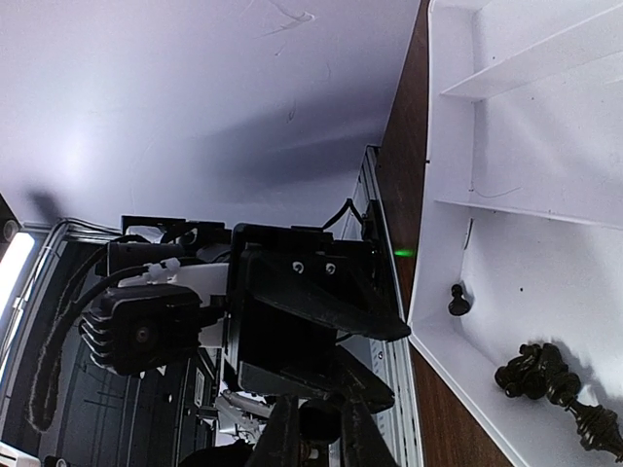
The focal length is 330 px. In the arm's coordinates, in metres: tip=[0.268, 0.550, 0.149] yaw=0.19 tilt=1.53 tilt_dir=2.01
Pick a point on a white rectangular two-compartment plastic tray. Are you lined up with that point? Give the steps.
White rectangular two-compartment plastic tray: at (522, 218)
Spot straight below the gripper: (582, 383)
Offset right in the image ≈ 0.018 m, ignoring height (the point only appears left of the landing spot because of the viewpoint)
Offset up in the image ≈ 0.099 m
Image right, in the arm's axes = (cos(yaw), sin(yaw)) = (cos(0.19), sin(0.19)) = (0.982, 0.189)
Image up, in the arm's axes = (-sin(yaw), cos(yaw)) = (-0.189, 0.982)
Move = offset right × image right + offset up × image up = 0.018 × (0.982, 0.189) + 0.099 × (-0.189, 0.982) = (-0.001, 0.101) m
Target = tip + move = (0.268, 0.550) + (-0.001, 0.101) = (0.267, 0.651) m
Distance to move = √((-0.001)² + 0.101²) = 0.101 m
Lined up (within 0.02 m)? 0.101 ≥ 0.02, so no
